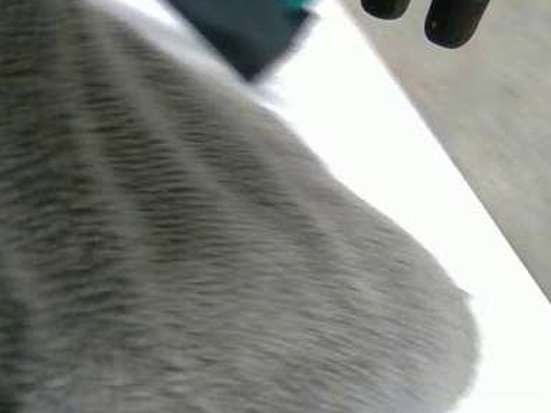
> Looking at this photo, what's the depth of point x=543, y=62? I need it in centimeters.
About 66.8 centimeters.
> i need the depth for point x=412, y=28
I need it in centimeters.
About 77.6 centimeters.
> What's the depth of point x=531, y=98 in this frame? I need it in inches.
About 26.4 inches.
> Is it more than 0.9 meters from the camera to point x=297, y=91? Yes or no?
No.
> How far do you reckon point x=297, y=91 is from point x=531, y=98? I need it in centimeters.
About 34.7 centimeters.
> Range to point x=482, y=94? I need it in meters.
About 0.707 meters.
